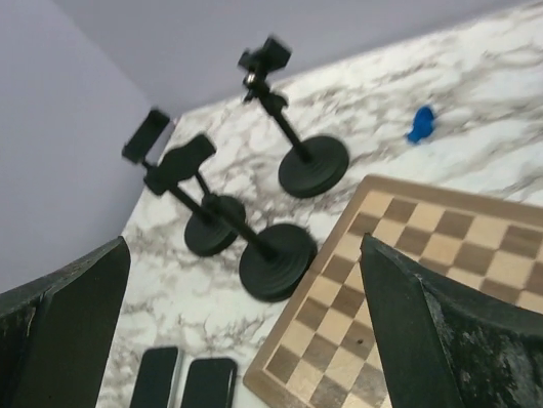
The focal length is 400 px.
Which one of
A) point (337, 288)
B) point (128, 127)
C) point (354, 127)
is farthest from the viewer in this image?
point (128, 127)

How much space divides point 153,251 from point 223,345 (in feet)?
0.86

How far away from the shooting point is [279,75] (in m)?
0.80

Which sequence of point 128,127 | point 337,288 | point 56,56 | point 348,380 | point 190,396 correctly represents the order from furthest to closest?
point 128,127 > point 56,56 > point 190,396 > point 337,288 > point 348,380

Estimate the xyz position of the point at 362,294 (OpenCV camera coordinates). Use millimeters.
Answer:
(93, 93, 419)

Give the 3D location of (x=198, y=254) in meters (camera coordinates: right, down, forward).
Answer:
(-0.114, 0.079, 0.625)

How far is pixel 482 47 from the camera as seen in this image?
568 millimetres

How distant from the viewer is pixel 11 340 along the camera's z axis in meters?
0.08

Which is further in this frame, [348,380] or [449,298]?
[348,380]

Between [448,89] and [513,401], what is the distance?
1.861ft

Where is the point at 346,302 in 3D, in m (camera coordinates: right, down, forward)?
(0.078, 0.103, 0.423)

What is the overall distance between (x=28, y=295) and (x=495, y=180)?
46.3 cm

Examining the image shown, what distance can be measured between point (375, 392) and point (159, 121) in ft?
1.26

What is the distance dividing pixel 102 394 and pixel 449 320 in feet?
2.00

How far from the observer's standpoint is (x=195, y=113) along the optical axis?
0.93 m

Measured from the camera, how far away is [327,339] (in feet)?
1.35

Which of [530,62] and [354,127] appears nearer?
[530,62]

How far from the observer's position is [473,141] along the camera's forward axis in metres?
0.48

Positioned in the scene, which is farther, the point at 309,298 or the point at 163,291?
the point at 163,291

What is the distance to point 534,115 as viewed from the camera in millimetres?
463

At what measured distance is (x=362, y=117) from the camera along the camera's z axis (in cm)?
61.6

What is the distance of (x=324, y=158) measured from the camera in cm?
58.1

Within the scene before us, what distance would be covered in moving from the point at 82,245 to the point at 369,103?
59.2cm
